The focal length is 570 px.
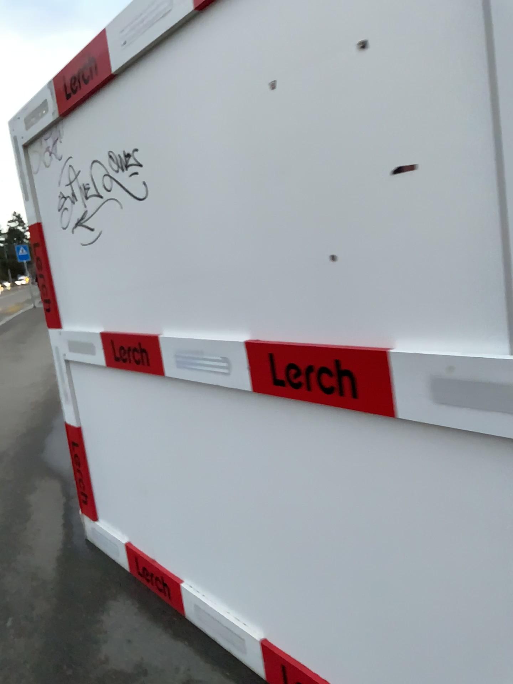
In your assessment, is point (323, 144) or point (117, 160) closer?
point (323, 144)

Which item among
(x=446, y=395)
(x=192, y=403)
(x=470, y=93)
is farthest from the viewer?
(x=192, y=403)

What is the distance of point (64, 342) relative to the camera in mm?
2752

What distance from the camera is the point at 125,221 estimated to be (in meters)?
2.04

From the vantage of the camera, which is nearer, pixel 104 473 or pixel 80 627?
pixel 80 627

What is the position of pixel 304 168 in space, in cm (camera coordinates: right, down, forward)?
(11, -37, 128)

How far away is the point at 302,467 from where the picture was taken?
1.52m

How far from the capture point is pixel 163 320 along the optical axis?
1.96m

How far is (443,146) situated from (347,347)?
47 cm

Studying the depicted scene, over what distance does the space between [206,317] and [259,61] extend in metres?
0.74

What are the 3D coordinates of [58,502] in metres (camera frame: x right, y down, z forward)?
(-1.21, 1.03, 3.51)

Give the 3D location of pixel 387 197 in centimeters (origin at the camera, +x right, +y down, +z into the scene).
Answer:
(26, -27, 112)

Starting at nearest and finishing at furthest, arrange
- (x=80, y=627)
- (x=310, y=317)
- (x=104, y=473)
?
(x=310, y=317), (x=80, y=627), (x=104, y=473)

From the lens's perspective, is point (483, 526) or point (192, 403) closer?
point (483, 526)

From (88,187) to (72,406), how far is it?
114cm

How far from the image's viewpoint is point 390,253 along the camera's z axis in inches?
45.1

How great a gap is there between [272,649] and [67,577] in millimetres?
1249

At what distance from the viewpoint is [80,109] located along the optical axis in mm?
2129

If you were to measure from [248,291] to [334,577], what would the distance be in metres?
0.79

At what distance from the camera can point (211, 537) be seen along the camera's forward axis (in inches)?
79.1

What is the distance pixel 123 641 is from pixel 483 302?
6.18 feet

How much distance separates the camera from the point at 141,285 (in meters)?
2.03

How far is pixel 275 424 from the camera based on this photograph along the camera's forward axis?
5.18ft
